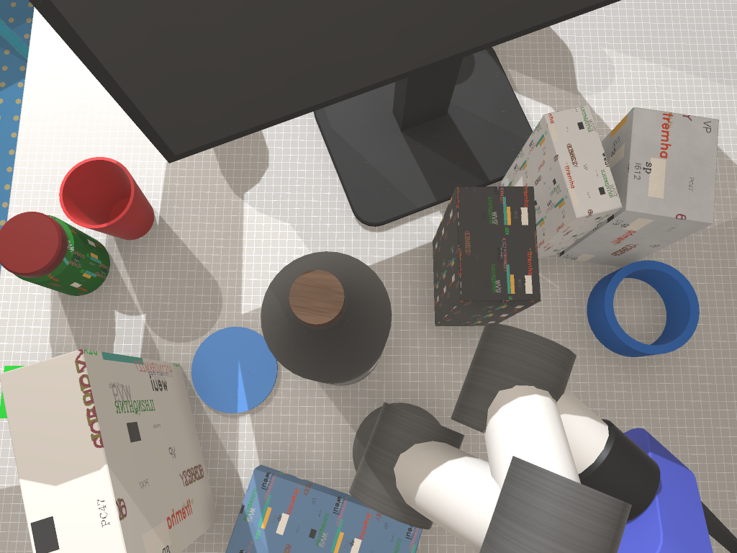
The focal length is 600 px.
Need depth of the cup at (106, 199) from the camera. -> 0.638 metres or so.
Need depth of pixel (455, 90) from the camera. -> 0.675 metres or so.
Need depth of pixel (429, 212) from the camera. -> 0.658 metres or so.
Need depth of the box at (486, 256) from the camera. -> 0.469 metres or so.
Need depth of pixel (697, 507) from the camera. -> 0.463 metres or so.
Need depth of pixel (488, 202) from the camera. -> 0.477 metres or so.
